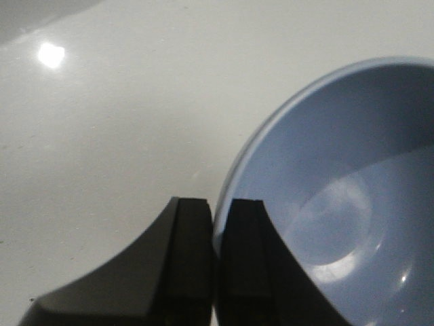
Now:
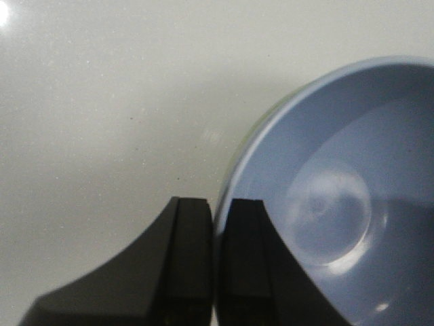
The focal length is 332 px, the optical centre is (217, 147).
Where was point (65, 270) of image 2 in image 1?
hidden
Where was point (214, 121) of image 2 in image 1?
hidden
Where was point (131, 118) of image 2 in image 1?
[241, 136]
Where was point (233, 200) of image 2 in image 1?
on the gripper
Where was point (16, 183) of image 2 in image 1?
[168, 159]
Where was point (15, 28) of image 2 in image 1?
[190, 74]
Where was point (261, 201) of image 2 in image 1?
on the gripper
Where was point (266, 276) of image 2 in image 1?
on the gripper
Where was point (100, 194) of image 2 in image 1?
[213, 177]
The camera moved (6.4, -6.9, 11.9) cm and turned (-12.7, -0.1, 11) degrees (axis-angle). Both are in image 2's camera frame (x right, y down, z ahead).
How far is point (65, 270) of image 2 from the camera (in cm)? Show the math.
Same point in image 1: hidden, so can't triangulate
Estimated depth: about 19.6 cm
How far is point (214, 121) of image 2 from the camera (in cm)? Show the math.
Same point in image 1: hidden, so can't triangulate
Estimated depth: about 19.8 cm
